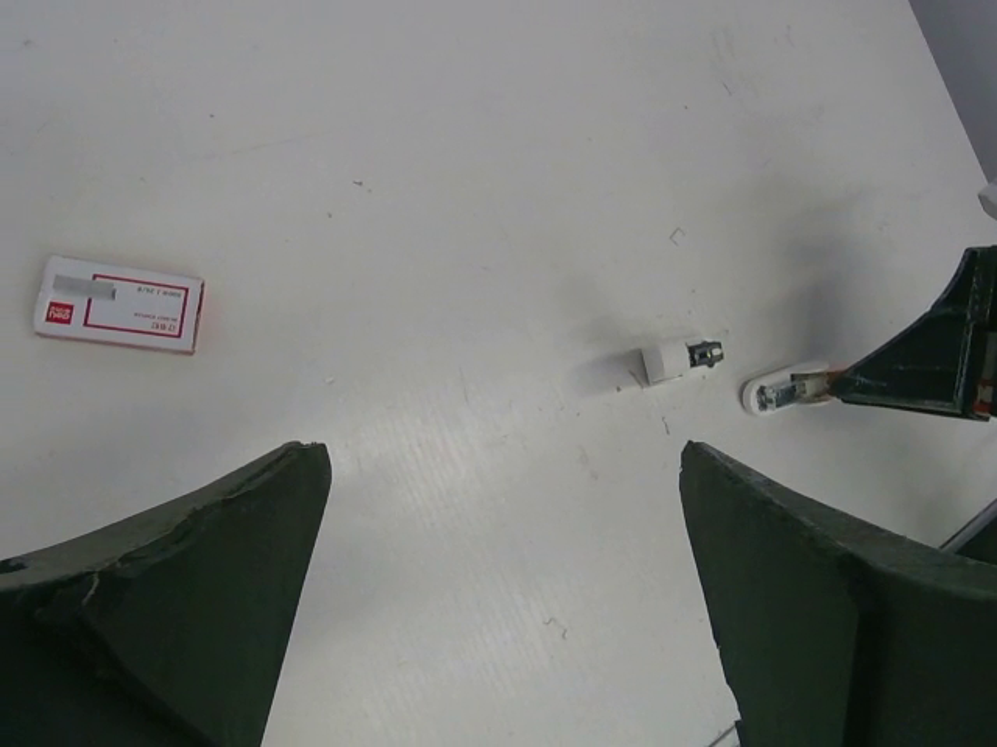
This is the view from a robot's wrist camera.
1. Can I get the width of the small red-and-white box, in centimeters? Format: JSON
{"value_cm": 3.8}
2. The small red-and-white box is how far from the camera, in centimeters? Format: JSON
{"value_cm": 29.1}
